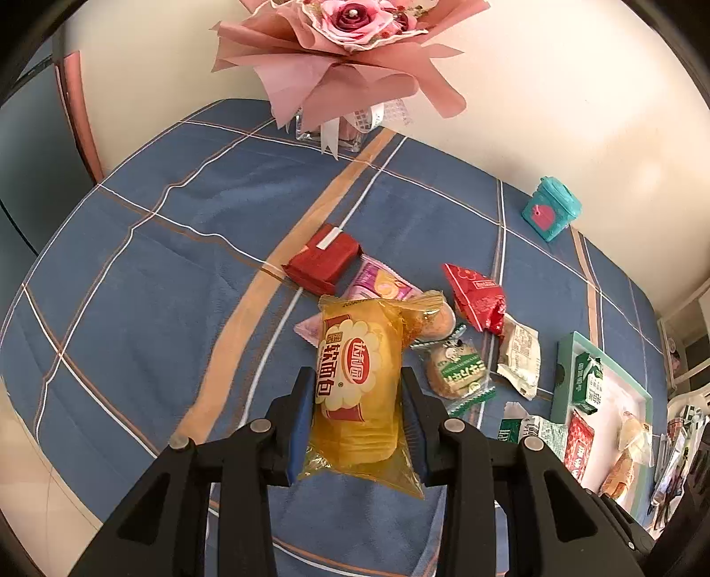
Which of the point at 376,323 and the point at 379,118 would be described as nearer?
the point at 376,323

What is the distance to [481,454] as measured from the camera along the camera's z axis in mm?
62

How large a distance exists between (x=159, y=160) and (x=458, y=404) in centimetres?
54.2

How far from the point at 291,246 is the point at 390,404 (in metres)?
0.209

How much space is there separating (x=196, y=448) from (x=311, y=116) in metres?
0.327

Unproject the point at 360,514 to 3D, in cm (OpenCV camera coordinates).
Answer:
(0.6, 16.4, 16.6)

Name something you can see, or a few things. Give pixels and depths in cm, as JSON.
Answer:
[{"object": "blue checked tablecloth", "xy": [155, 275], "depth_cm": 22.9}, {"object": "dark red box", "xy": [322, 258], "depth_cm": 24.5}, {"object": "yellow bread packet", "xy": [355, 382], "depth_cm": 10.8}]

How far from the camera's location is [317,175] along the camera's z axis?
13.24 inches

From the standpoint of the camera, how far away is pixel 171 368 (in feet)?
0.631

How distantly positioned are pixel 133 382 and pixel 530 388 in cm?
38.5

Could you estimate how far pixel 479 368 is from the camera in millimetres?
222

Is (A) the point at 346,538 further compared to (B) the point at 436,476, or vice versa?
(A) the point at 346,538

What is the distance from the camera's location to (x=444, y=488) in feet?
0.604

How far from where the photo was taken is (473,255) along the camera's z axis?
312 millimetres

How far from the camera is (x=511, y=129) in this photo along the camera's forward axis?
13.93 inches

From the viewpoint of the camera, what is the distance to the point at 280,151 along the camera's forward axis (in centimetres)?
35.8

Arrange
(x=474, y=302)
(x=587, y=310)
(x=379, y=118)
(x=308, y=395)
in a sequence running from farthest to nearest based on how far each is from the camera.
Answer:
(x=587, y=310)
(x=379, y=118)
(x=474, y=302)
(x=308, y=395)

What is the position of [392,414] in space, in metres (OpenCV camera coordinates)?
(0.017, 0.047, 0.108)
